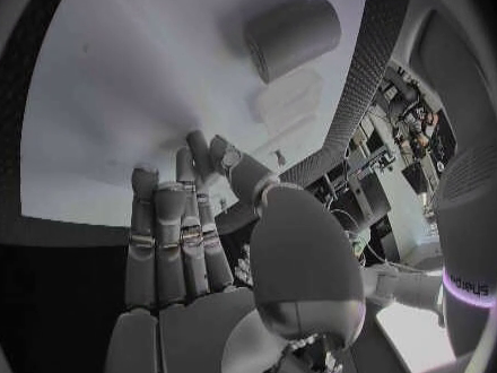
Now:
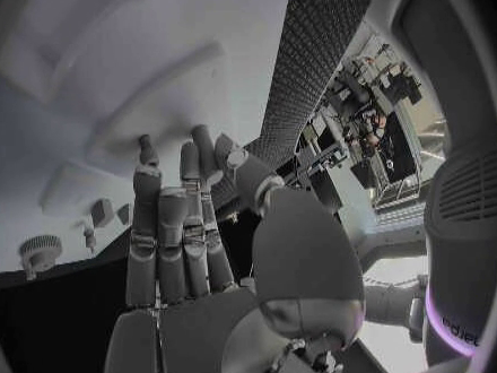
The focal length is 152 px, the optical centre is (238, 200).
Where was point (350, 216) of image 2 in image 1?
[400, 222]
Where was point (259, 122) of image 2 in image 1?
[322, 139]
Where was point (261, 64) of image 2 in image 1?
[327, 114]
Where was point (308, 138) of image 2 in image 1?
[357, 140]
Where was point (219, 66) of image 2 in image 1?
[312, 120]
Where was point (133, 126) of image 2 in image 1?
[276, 144]
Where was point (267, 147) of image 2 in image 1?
[325, 153]
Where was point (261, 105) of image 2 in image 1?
[325, 130]
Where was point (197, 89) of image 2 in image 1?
[301, 130]
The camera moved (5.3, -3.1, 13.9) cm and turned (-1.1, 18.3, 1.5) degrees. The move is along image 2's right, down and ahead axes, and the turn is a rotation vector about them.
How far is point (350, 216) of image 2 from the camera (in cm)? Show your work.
In image 1: (400, 222)
Lens distortion: too large to triangulate
Depth ≈ 290.8 cm
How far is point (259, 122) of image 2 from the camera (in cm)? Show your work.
In image 1: (322, 139)
Lens distortion: too large to triangulate
Depth ≈ 19.6 cm
